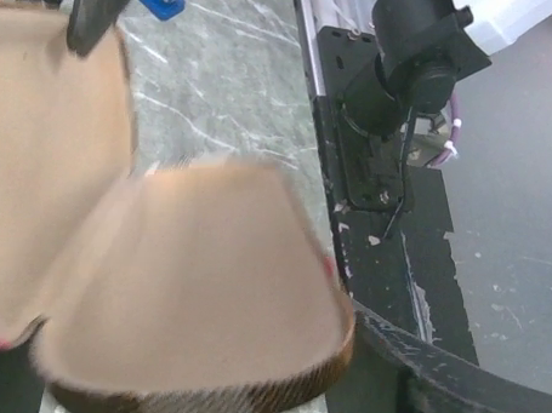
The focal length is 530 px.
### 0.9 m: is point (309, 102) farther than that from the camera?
no

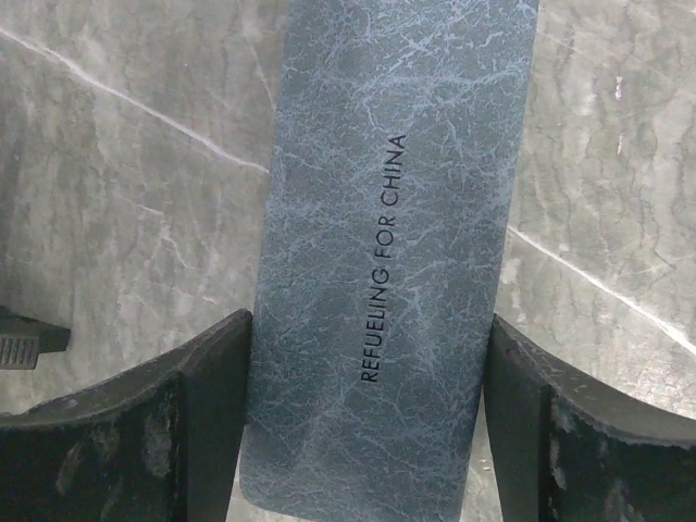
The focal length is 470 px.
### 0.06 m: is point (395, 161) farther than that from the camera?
yes

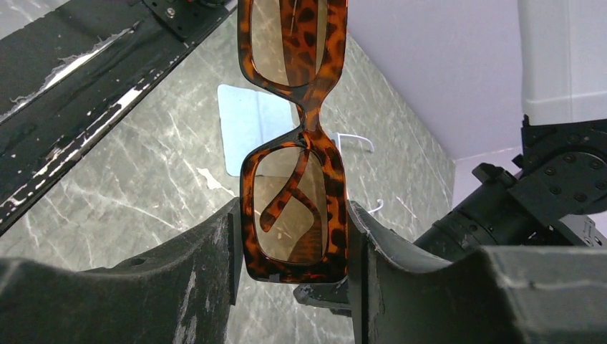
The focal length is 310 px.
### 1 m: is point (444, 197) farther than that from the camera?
no

